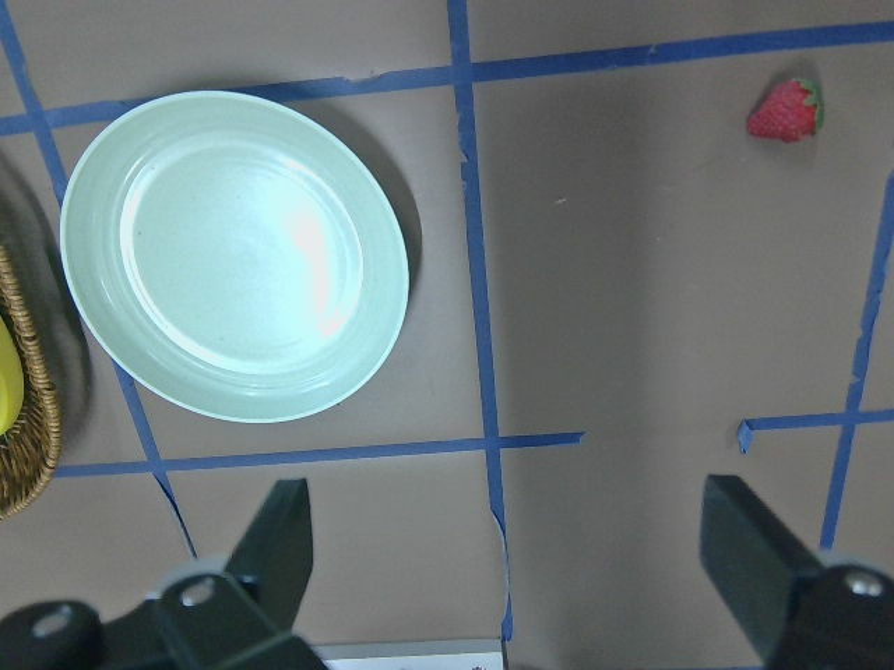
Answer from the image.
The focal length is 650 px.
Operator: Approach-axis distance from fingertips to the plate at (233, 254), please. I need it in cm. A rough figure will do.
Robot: 23cm from the fingertips.
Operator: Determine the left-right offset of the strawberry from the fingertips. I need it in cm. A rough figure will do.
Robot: Best guess: 15cm right.
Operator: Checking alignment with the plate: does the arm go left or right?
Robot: For the plate, it's left.
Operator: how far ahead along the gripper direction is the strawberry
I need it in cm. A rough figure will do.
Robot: Approx. 20cm.
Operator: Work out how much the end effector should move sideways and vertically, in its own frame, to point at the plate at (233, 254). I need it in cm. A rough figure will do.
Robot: Move 15cm left and 4cm up.
